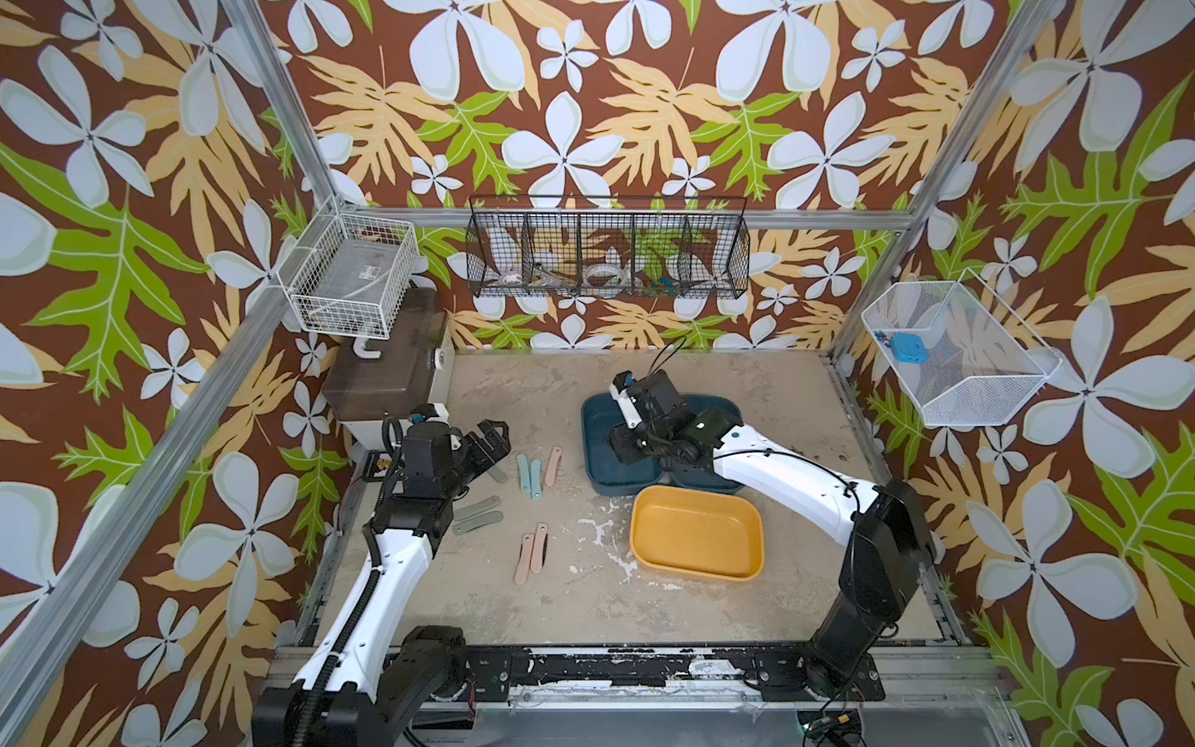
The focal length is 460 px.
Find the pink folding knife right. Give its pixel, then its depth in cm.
(539, 553), 88.4 cm
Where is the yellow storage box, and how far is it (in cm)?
(688, 533), 91.2 cm
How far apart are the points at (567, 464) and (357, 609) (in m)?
0.585
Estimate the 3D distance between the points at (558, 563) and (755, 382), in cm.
66.8
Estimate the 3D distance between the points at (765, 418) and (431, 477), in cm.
80.8
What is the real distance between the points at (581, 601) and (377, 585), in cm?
44.2
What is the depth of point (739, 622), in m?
0.812
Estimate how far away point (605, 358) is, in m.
1.224
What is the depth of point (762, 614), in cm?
82.3
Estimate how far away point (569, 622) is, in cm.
81.7
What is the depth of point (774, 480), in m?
0.525
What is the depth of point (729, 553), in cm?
90.9
